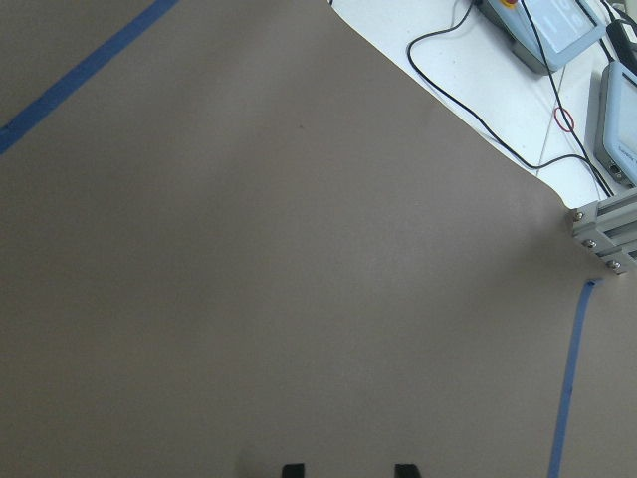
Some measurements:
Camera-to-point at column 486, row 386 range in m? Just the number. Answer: 0.318
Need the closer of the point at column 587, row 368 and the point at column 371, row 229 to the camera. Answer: point at column 371, row 229
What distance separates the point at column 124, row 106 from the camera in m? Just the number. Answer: 0.268
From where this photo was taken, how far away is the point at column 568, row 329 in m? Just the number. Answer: 0.376
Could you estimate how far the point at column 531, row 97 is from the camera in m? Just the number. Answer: 0.656
